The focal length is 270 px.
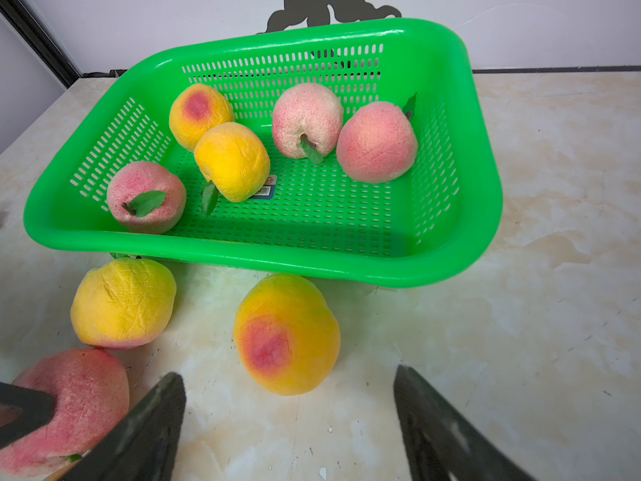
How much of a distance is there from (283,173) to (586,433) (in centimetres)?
31.2

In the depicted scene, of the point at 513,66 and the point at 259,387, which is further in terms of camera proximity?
the point at 513,66

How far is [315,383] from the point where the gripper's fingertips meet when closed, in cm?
9.3

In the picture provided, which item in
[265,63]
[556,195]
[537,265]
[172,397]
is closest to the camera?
[172,397]

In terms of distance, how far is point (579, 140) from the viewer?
1.002ft

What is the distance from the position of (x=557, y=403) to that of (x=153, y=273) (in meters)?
0.31

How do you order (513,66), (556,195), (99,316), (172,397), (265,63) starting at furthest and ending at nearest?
1. (513,66)
2. (265,63)
3. (556,195)
4. (99,316)
5. (172,397)

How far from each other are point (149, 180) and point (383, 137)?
22.8 centimetres

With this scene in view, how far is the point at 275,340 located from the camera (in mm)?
169

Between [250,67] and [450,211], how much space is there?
0.27 meters

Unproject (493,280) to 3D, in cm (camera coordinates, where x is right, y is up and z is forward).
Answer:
(14.2, -3.0, 24.5)

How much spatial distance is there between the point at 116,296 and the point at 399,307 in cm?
22.9

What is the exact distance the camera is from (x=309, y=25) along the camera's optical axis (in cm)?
40.2

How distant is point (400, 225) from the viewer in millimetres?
278

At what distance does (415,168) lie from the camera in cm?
28.1

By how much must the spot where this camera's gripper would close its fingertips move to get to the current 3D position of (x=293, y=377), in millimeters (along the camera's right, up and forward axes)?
(-7, -31, 72)

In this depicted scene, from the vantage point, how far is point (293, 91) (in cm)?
27.9

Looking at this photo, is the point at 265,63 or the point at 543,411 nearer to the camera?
the point at 543,411

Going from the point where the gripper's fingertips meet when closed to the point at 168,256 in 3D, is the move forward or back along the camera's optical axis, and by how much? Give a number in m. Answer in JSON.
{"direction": "forward", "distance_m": 0.079}

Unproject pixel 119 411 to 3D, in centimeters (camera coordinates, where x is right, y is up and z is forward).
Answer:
(-15.5, -12.2, 19.2)

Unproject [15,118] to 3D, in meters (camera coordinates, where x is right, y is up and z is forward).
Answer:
(-0.629, 0.235, 0.475)

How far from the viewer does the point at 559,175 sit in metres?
0.29

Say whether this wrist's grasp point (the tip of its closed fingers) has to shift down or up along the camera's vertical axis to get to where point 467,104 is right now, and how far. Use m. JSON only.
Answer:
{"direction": "up", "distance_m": 0.143}

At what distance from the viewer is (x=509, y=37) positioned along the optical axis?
1.227ft

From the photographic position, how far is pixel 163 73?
0.32 meters

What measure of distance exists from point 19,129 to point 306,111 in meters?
0.66

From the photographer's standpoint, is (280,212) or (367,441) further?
(280,212)
